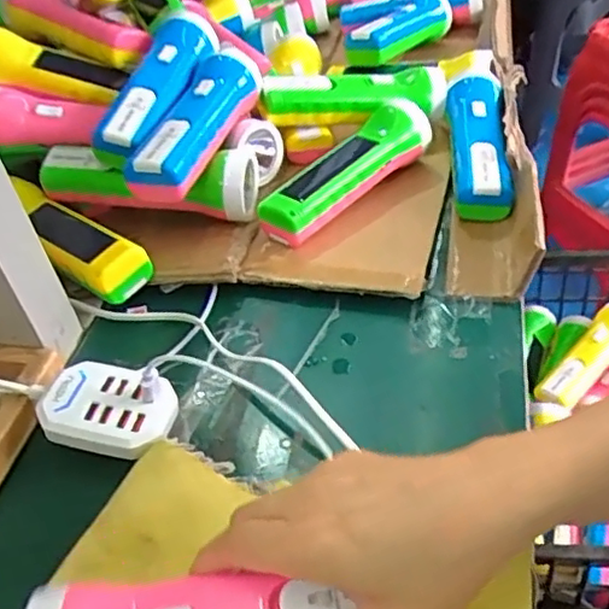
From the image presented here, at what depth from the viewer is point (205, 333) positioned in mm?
469

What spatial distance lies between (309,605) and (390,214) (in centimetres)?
32.4

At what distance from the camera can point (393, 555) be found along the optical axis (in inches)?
10.19

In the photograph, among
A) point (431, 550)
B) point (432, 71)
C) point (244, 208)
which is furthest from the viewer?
point (432, 71)

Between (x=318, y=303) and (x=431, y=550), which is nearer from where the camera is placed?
(x=431, y=550)

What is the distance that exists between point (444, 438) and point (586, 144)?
4.537ft

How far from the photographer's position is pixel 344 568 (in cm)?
25.9

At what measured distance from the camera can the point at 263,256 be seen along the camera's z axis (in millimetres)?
505

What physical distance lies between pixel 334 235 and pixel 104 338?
18.2 centimetres

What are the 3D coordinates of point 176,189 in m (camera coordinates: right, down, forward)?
(-0.085, -0.076, 0.462)

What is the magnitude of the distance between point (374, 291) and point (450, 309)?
0.053 m

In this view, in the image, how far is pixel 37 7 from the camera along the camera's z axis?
0.612 meters

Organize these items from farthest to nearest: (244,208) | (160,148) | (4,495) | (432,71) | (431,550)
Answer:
1. (432,71)
2. (244,208)
3. (160,148)
4. (4,495)
5. (431,550)

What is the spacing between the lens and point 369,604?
0.256 metres

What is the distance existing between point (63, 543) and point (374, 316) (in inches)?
9.23

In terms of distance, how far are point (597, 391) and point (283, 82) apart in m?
0.487

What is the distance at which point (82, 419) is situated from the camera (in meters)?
0.385

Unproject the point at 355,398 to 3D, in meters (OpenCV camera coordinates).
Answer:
(0.031, 0.057, 0.415)

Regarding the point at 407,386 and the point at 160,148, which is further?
the point at 160,148

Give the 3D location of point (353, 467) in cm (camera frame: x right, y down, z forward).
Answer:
(2.1, 6.9, 29.2)

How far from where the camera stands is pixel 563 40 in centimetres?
182.7

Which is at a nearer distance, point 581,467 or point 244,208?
point 581,467

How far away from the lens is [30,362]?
432mm
